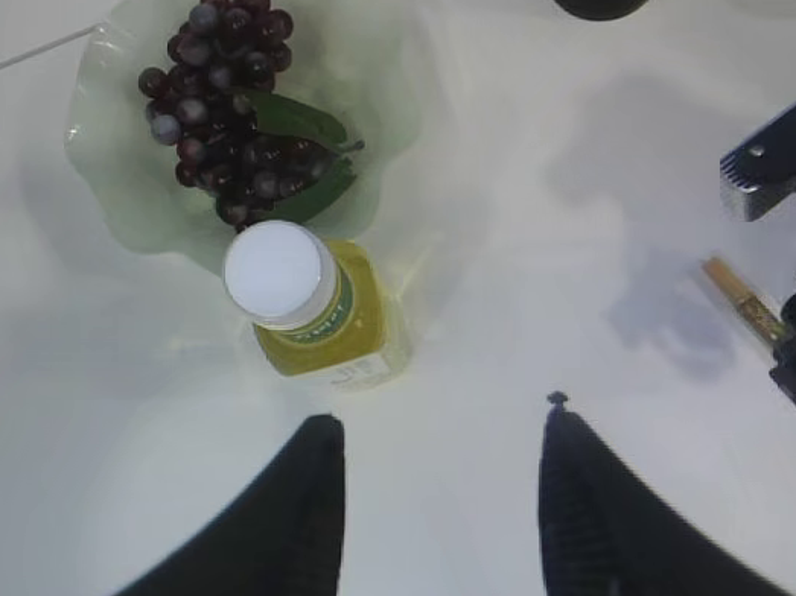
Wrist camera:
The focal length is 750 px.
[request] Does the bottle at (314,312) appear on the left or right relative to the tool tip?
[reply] left
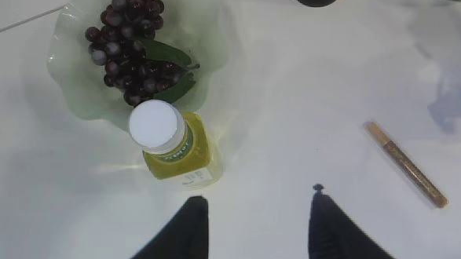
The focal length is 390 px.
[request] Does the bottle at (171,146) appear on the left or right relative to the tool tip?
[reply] left
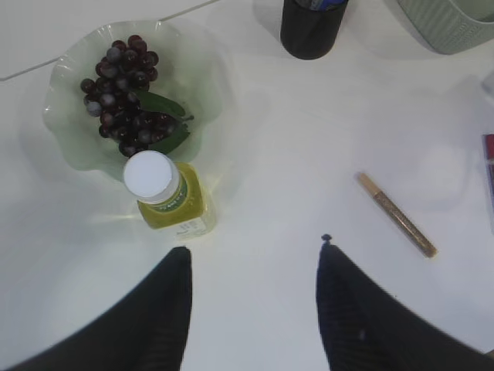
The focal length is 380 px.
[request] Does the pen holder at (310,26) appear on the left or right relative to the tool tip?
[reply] right
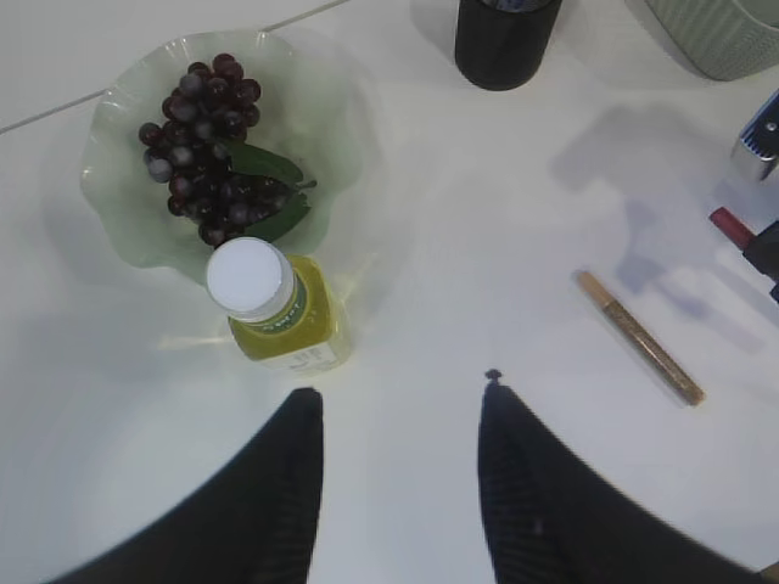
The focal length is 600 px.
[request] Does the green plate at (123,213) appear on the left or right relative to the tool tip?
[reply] left
